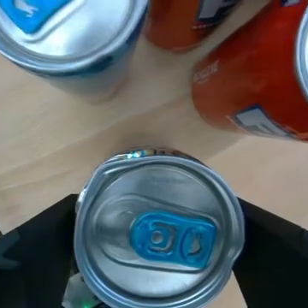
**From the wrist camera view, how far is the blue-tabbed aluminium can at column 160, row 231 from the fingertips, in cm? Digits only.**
3

